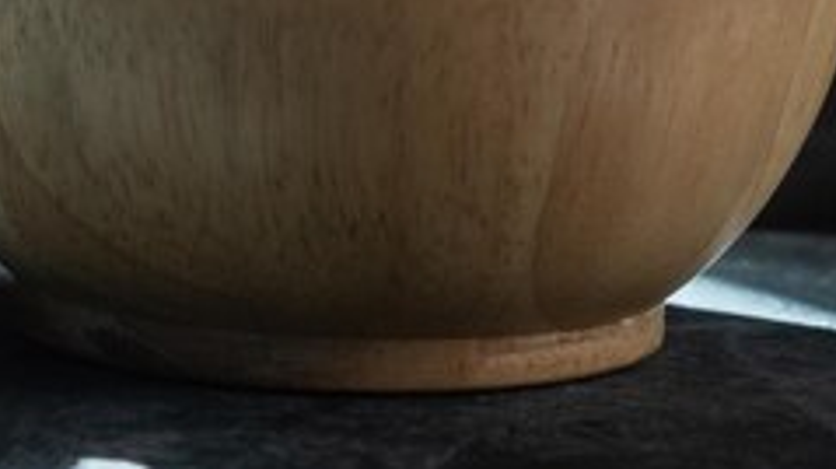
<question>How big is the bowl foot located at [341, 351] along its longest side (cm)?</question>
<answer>7.6 centimetres</answer>
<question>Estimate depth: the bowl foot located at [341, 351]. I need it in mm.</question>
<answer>539 millimetres</answer>
